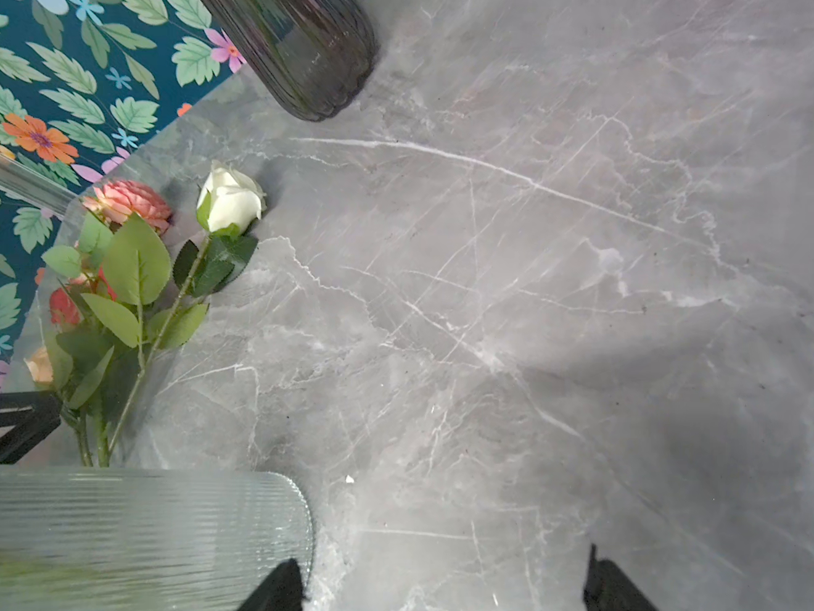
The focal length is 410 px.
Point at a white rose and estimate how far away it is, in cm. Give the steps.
Location: (230, 196)
Edges: (220, 229), (243, 174)
Span in the image = sqrt((243 - 220)^2 + (229 - 174)^2) = 60 px
Actual span: about 4.7 cm
Distance from the camera = focal length * actual span / span in the image = 410 * 4.7 / 60 = 32.1 cm
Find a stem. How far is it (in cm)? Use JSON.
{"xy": [198, 260], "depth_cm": 36.0}
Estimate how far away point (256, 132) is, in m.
0.44
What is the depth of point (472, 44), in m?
0.30
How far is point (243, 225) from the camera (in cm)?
36.0
